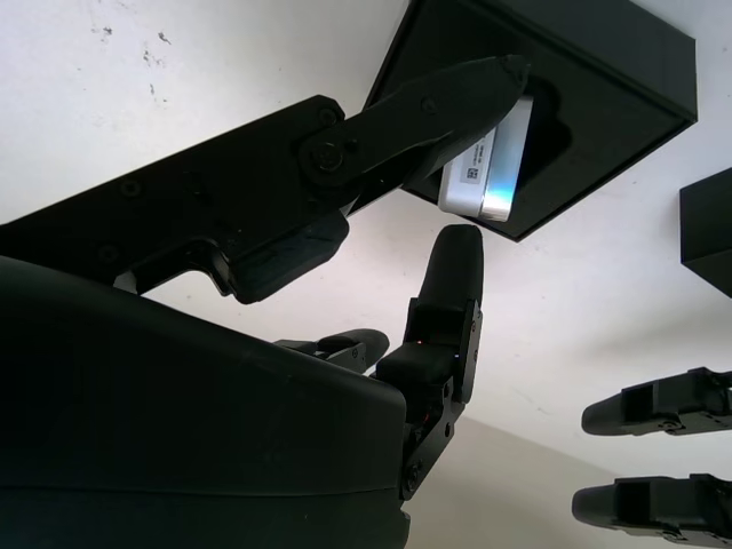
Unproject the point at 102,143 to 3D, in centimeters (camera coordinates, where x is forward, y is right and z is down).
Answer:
(30.8, -19.0, -9.1)

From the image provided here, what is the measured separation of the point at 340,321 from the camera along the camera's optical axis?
0.477m

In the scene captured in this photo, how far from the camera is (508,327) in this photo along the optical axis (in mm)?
374

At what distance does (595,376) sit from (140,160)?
1.372 ft

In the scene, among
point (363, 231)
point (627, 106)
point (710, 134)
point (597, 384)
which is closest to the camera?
point (627, 106)

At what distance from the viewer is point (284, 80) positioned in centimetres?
21.2

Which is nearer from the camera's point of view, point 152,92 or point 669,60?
point 669,60

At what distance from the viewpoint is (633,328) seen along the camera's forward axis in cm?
31.8

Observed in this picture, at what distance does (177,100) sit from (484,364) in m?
0.365

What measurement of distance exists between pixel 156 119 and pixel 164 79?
0.038 m

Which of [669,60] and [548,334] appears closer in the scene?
[669,60]

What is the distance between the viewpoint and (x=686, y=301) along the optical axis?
10.74 inches

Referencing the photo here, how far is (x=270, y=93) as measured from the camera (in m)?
0.221

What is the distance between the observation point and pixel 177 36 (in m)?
0.208

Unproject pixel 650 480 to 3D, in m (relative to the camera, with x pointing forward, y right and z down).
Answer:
(0.218, 0.134, 0.101)

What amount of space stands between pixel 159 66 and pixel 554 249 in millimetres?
238

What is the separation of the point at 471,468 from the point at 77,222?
2.886 ft

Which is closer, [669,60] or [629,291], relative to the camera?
[669,60]

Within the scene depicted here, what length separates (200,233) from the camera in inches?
2.94

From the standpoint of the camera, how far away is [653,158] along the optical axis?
0.190m

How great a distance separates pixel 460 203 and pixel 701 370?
0.173m

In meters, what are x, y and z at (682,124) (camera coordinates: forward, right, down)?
(0.134, 0.092, -0.046)

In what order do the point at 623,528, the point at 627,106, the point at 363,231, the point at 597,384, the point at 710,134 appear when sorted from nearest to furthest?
the point at 627,106, the point at 710,134, the point at 623,528, the point at 363,231, the point at 597,384
